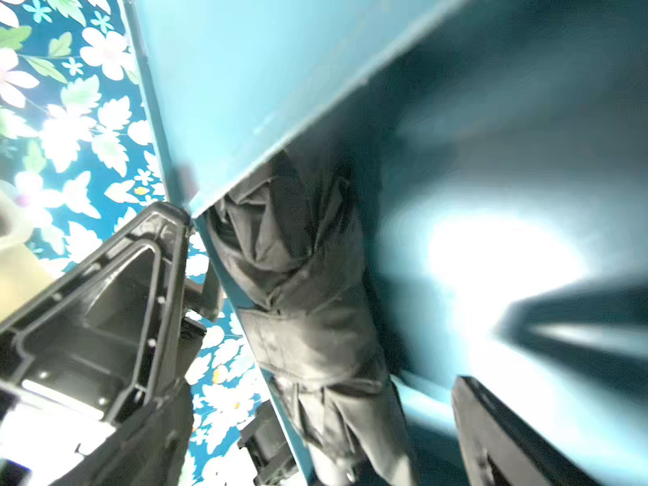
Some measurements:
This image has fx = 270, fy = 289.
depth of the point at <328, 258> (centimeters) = 10.4
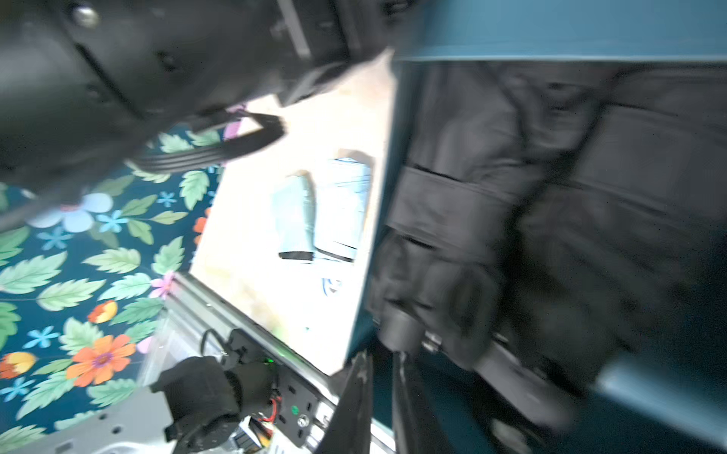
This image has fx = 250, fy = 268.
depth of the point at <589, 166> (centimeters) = 10.2
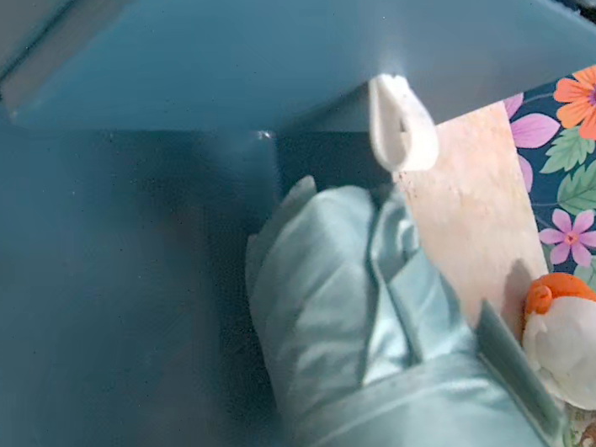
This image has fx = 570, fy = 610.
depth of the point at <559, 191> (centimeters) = 70.5
